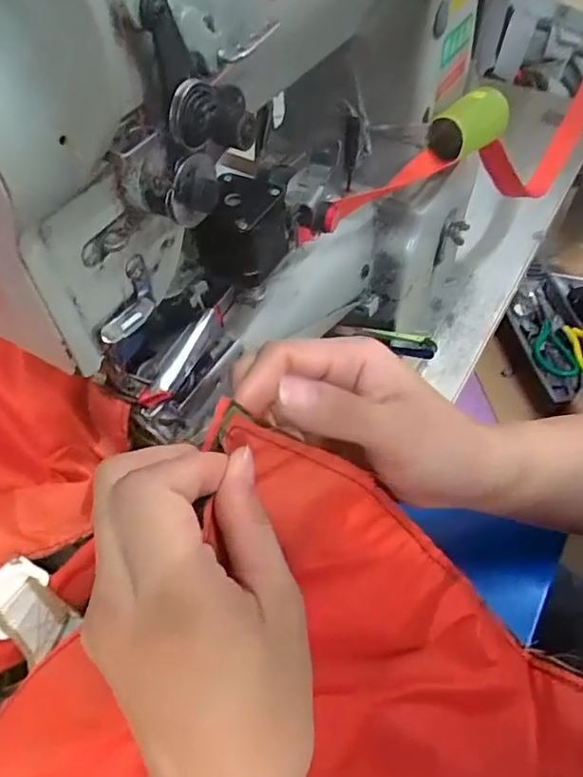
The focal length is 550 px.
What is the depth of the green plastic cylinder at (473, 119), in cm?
42.8
